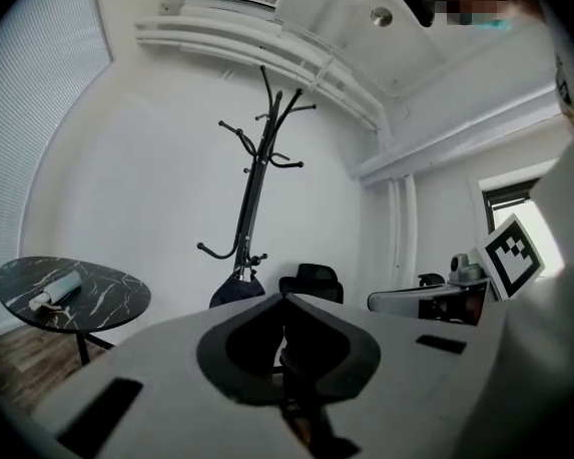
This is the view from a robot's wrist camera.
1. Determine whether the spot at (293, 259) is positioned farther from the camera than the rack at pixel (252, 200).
yes
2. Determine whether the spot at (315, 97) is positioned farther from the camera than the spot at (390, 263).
yes
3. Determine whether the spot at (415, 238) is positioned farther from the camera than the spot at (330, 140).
no
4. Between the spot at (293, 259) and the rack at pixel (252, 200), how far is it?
0.8 m
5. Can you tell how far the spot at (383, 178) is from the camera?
1.4 m
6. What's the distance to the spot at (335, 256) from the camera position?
1.4 m
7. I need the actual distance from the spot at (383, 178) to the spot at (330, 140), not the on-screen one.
0.7 m
